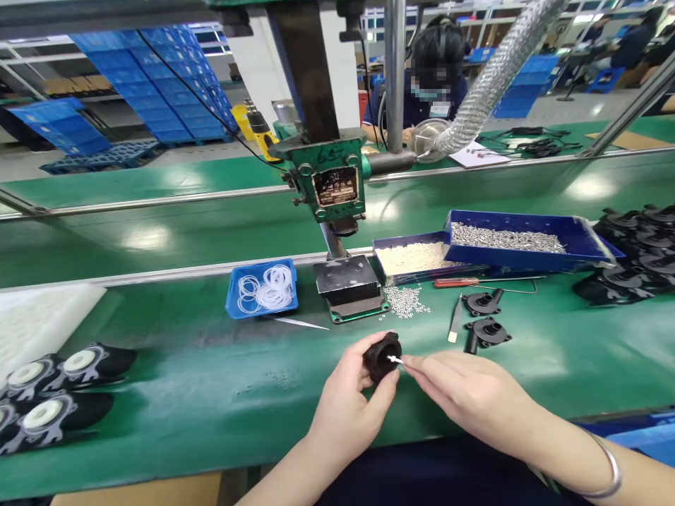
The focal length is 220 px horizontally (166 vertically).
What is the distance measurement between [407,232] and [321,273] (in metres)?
0.69

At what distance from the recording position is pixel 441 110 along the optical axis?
0.98 metres

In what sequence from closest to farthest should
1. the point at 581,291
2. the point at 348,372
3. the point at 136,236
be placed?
the point at 348,372, the point at 581,291, the point at 136,236

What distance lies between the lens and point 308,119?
15.2cm

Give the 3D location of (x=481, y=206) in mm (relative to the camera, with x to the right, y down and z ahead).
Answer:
(609, -262, 882)

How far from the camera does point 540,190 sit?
85.5 cm

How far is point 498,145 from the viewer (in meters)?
0.87

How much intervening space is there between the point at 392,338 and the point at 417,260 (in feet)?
0.88

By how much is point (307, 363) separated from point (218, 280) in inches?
12.57

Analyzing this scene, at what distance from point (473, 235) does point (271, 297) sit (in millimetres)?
430

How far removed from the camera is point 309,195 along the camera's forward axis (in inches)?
7.84

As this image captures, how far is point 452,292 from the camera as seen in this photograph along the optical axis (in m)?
0.42

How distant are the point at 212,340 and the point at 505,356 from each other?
0.50 m

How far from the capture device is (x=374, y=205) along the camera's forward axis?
0.87 m

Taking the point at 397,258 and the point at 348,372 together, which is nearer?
the point at 348,372

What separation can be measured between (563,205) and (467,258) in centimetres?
112.7

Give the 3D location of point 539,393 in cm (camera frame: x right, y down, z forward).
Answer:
(28.9, 26.5, 28.1)

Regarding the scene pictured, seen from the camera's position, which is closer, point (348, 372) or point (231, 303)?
point (348, 372)

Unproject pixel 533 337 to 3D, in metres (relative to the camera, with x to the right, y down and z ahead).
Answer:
(0.318, 0.182, 0.324)

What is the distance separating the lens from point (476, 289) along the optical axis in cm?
41.6

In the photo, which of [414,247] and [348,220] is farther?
[414,247]

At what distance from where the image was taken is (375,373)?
234mm

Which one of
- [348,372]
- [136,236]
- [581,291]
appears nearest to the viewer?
[348,372]
